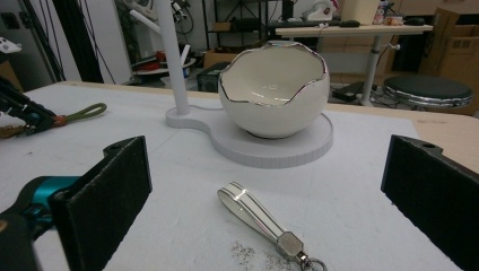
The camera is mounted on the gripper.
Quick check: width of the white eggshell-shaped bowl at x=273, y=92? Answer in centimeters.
13
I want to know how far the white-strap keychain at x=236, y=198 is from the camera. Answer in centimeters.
22
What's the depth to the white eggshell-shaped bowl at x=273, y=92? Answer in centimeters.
35
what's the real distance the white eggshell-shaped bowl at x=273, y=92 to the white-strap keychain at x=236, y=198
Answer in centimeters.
19
